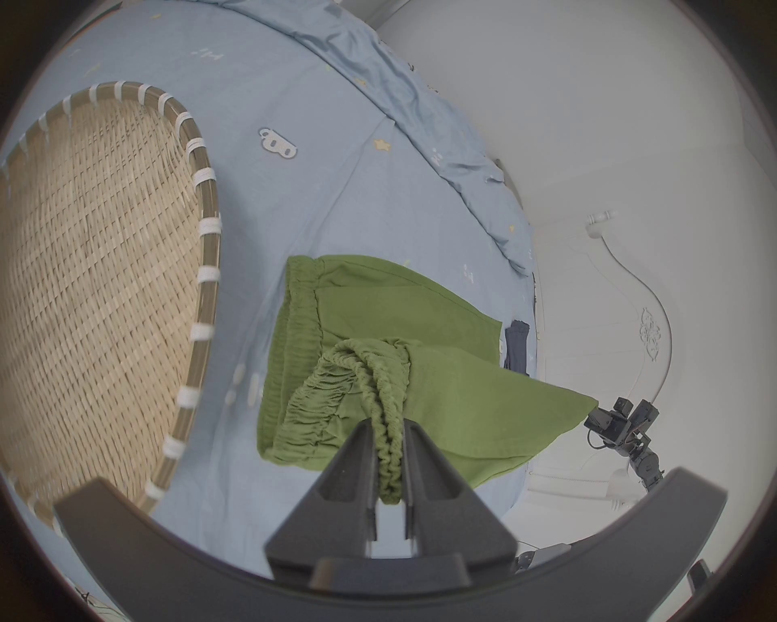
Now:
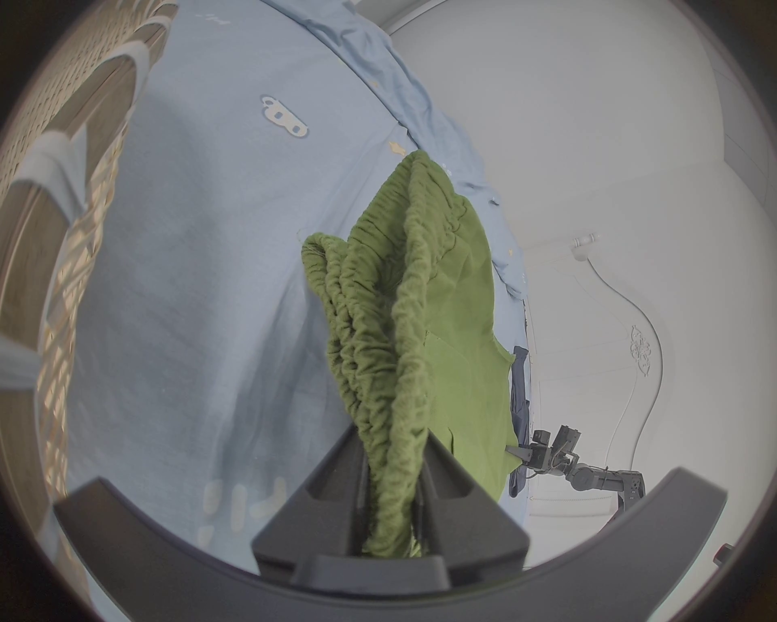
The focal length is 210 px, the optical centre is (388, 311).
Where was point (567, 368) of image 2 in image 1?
[574, 346]
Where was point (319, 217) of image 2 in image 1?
[306, 218]
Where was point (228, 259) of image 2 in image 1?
[250, 251]
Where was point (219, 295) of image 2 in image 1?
[246, 271]
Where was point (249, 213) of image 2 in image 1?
[260, 222]
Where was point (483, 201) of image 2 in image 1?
[479, 180]
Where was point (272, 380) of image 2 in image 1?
[276, 318]
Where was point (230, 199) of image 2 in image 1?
[247, 215]
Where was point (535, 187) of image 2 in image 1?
[550, 161]
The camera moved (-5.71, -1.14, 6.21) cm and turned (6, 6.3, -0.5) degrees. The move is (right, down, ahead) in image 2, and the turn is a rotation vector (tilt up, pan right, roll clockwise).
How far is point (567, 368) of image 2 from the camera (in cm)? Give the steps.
In image 1: (574, 346)
Lens distortion: too large to triangulate
Depth ≈ 76.2 cm
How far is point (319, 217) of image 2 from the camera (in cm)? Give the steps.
In image 1: (306, 218)
Lens distortion: too large to triangulate
Depth ≈ 13.2 cm
